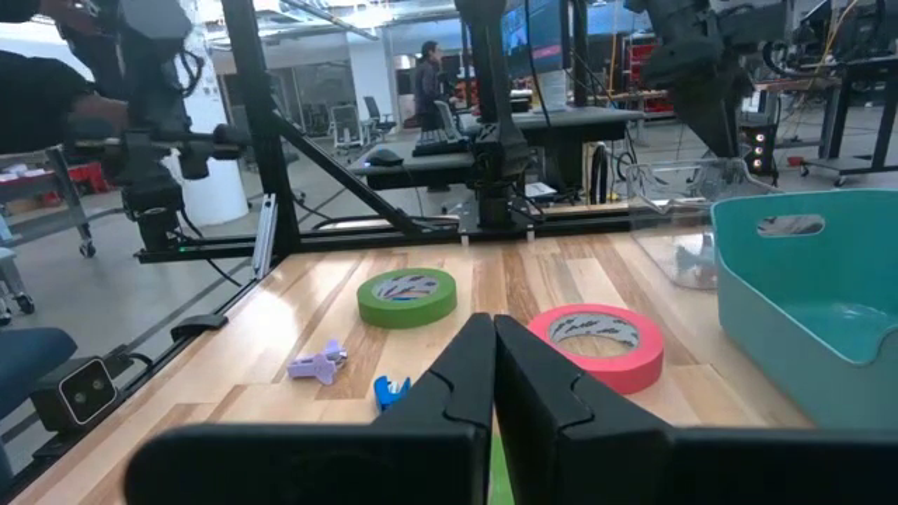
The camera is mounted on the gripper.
1. Suppose the image were accidentally flipped horizontally. Would the pink tape roll at (627, 372) then show up to the left or right of the green tape roll at (407, 299)?
left
2. If you average the pixel positions of the green tape roll at (407, 299) and the pink tape roll at (627, 372), is the result to the left or right of the green tape roll at (407, 299)?
right
